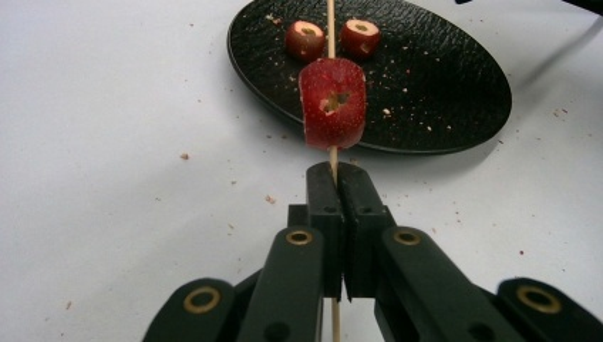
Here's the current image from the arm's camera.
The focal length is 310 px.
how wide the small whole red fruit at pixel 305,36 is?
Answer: about 2.7 cm
